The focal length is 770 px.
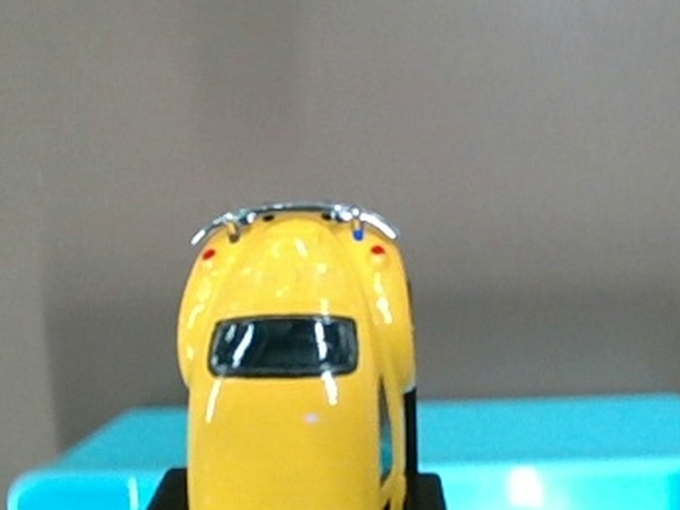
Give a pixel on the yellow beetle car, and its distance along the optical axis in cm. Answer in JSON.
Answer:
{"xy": [294, 451], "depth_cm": 13.2}

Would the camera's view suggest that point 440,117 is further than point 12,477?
No

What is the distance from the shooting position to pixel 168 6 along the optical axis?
0.375 m

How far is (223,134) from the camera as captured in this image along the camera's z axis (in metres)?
0.383

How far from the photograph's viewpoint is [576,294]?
384mm

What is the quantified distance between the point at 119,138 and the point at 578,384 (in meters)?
0.266

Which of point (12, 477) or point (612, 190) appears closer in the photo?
point (612, 190)

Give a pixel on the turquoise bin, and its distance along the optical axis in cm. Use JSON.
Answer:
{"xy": [627, 493], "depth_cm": 40.0}

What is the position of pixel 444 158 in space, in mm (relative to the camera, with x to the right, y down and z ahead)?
(52, -48, 378)

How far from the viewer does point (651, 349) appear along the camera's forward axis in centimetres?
38.6

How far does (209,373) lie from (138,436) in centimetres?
25.0

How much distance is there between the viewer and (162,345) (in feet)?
1.317

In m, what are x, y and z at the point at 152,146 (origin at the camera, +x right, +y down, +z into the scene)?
(-0.094, -0.055, 0.386)

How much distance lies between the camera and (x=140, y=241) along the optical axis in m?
0.394

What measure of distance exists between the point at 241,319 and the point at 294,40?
263 millimetres

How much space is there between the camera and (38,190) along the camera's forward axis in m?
0.393

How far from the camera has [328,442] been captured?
0.434ft

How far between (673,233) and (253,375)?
305mm
